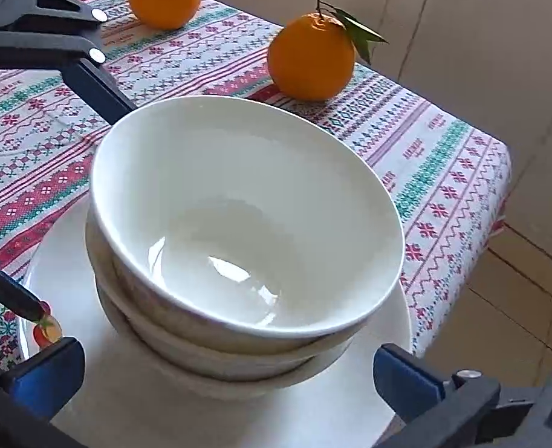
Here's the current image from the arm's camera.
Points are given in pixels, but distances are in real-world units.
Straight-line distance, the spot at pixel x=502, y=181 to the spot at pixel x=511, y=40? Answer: 62.1 centimetres
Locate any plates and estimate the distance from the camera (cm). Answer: x=307, y=419, 18.7 centimetres
